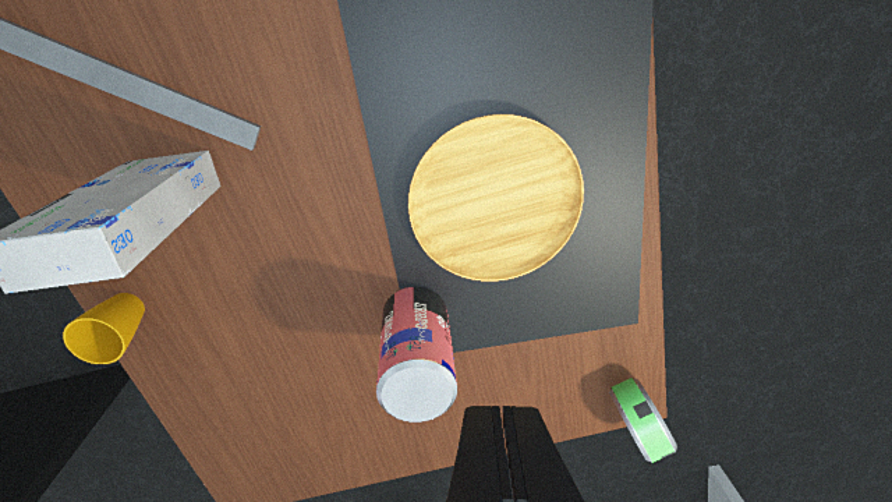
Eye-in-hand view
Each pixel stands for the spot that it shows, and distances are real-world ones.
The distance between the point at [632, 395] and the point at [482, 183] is 27.9 cm.
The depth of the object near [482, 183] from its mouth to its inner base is 1.5 cm.
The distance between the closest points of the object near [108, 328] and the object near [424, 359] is 22.4 cm.
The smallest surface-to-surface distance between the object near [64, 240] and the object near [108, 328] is 9.7 cm.
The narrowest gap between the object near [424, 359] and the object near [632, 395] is 19.9 cm.
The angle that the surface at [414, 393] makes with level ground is 0°.
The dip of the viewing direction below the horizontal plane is 63°.
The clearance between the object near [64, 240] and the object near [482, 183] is 16.6 cm.
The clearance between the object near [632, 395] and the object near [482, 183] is 17.8 cm.
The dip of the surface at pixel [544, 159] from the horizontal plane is 1°.
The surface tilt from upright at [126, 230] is 0°.
